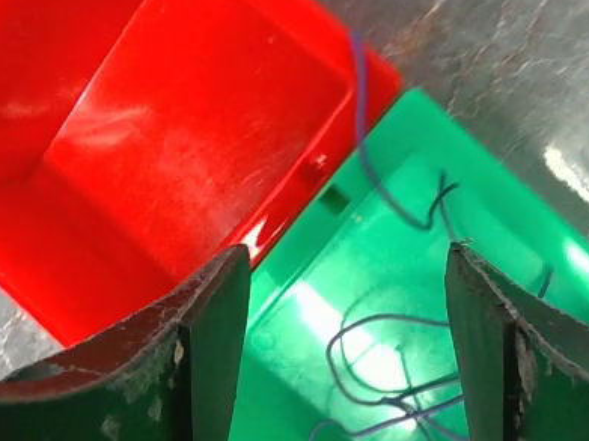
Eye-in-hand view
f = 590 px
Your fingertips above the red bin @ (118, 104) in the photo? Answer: No.
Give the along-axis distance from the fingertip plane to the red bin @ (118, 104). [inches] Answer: Only counting the approach direction, the red bin @ (118, 104) is forward of the fingertip plane by 4.1 in.
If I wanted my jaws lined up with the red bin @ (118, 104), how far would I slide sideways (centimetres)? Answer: The lateral shift required before the jaws line up with the red bin @ (118, 104) is 9.6 cm to the left.
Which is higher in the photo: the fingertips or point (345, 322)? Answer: In the photo, the fingertips appear higher than point (345, 322).
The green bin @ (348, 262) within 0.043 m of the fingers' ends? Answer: No.
